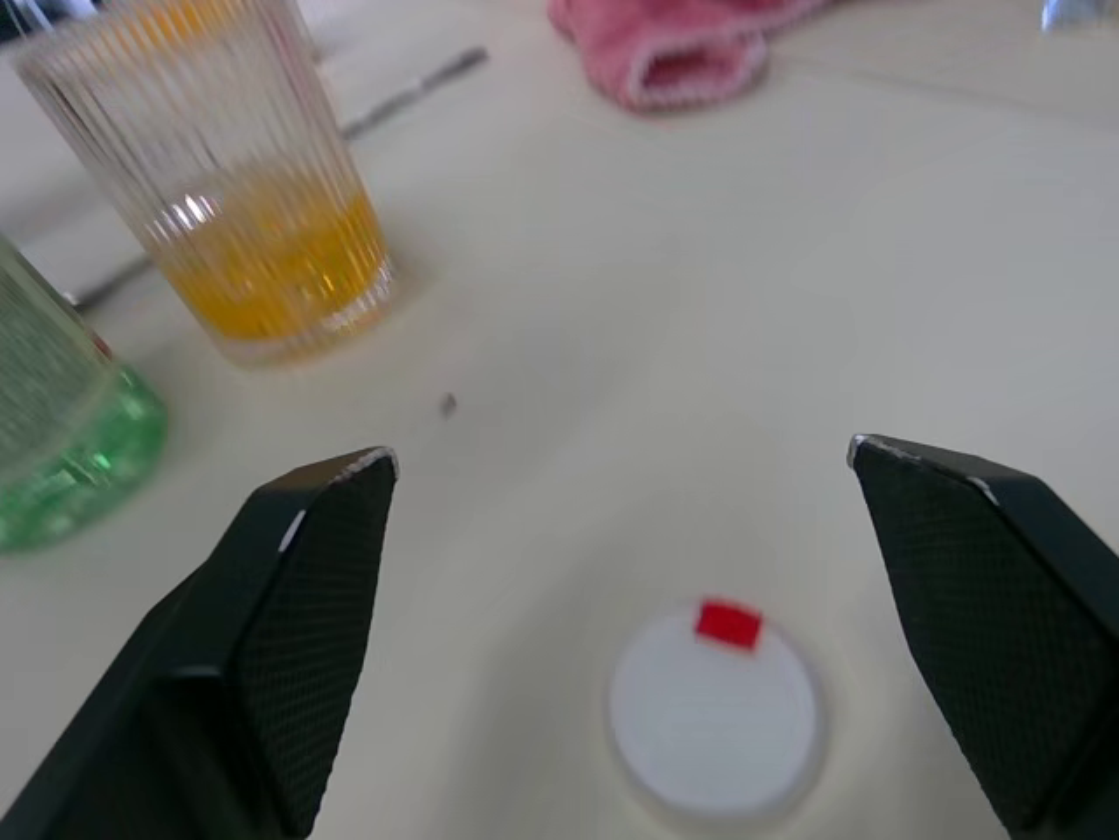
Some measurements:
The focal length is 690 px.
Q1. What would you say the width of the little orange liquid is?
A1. The breadth of the little orange liquid is about 64 mm.

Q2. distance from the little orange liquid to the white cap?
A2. The little orange liquid and the white cap sit about 168 mm from each other.

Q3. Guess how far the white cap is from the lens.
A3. As far as I can tell, the white cap is 117 mm from the camera.

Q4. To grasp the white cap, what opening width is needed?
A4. The true width of the white cap is 35 mm.

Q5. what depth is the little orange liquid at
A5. The little orange liquid appears at a camera distance of 200 mm.

